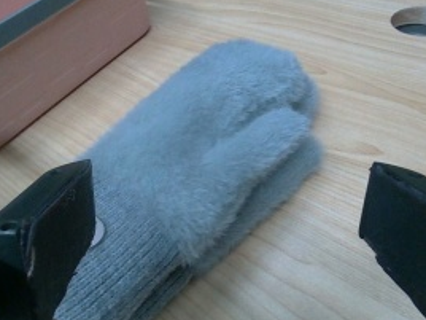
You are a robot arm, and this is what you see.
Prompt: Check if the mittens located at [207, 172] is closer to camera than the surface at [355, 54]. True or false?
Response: true

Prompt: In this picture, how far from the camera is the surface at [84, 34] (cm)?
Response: I'd say 30.7 cm.

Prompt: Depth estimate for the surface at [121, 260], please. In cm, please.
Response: Close to 16.8 cm.

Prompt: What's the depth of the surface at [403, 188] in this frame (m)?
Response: About 0.081 m from the camera.

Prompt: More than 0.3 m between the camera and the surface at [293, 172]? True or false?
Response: false

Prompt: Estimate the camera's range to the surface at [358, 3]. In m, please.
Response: Looks like 0.358 m.

